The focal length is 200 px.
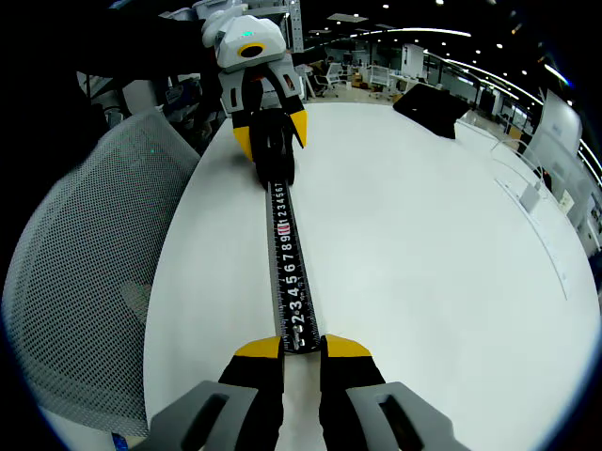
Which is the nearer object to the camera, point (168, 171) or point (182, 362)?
point (182, 362)

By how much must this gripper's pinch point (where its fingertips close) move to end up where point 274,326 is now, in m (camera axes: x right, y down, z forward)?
(-0.025, 0.002, 0.009)

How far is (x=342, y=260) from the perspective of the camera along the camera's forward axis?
0.546ft

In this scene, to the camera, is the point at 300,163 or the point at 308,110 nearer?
the point at 300,163

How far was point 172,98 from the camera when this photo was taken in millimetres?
1614

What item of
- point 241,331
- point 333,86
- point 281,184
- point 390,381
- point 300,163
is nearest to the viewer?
point 390,381

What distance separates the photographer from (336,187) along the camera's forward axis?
22.8 centimetres

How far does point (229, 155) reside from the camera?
0.997ft

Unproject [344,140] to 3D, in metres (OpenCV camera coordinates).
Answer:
(0.073, -0.173, 0.312)

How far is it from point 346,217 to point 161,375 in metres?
0.229

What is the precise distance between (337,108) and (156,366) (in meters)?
0.619

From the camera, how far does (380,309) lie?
0.137m

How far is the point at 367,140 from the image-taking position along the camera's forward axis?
0.313 meters

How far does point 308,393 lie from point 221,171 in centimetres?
29.3

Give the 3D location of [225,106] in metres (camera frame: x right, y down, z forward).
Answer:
(-0.098, -0.168, 0.198)

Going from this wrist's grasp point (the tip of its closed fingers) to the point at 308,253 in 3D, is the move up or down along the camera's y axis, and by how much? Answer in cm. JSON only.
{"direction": "up", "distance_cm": 5.0}

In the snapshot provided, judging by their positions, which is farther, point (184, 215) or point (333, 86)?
point (333, 86)

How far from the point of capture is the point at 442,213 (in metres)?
0.196

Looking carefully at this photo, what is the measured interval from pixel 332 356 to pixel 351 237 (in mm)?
120

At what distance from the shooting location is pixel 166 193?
10.12 inches

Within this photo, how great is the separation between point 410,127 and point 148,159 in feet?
1.807

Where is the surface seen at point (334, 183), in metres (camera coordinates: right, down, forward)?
(0.038, -0.067, 0.233)

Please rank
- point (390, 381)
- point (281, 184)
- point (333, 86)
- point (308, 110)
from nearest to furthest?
point (390, 381) → point (281, 184) → point (308, 110) → point (333, 86)

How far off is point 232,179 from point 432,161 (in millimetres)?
326

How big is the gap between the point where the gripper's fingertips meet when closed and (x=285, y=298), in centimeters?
2.8

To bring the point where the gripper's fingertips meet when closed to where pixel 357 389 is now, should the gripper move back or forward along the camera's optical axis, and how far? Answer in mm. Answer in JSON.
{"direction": "back", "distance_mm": 72}

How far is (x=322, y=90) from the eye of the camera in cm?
306.4
